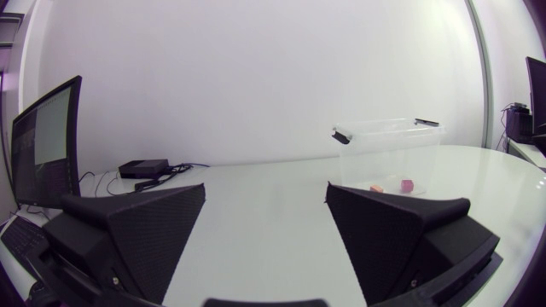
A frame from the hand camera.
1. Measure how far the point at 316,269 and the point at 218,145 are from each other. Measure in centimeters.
~65.3 centimeters
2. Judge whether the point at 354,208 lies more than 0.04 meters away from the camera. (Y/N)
Y
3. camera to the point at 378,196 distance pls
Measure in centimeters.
I'd estimate 6.5 centimeters.
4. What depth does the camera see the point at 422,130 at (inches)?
Roughly 12.6 inches.
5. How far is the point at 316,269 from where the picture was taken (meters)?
The camera is 0.245 meters from the point at 316,269.
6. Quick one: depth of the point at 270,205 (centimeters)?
I'd estimate 46.8 centimeters.
